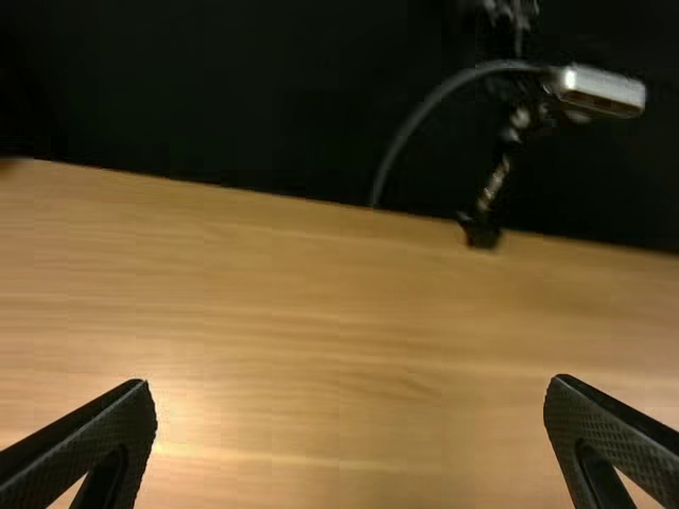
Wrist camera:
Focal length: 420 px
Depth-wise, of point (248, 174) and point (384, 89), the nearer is point (384, 89).
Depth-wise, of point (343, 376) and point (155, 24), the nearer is point (343, 376).
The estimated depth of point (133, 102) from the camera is 58.7 centimeters.
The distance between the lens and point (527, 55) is 52.6 centimeters.
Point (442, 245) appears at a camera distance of 59.2 centimeters.
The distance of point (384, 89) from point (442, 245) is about 23.2 centimeters.
